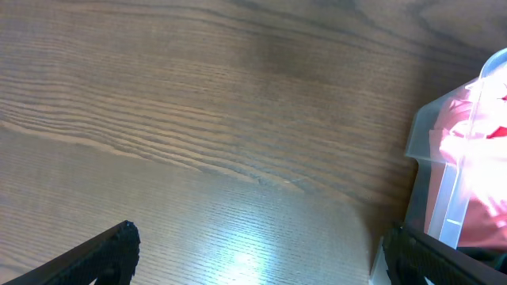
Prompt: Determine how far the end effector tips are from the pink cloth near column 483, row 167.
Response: 23.1 cm

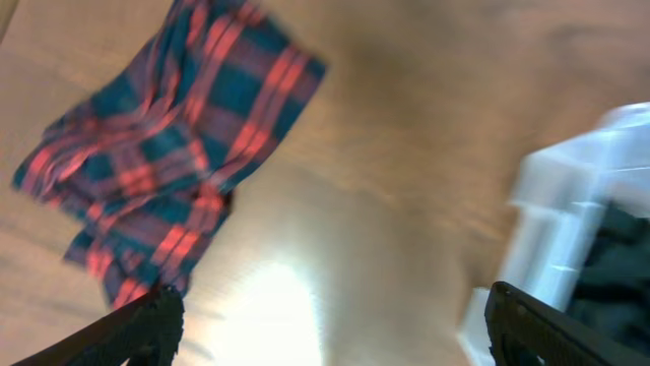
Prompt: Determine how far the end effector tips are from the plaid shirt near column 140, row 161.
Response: 33.4 cm

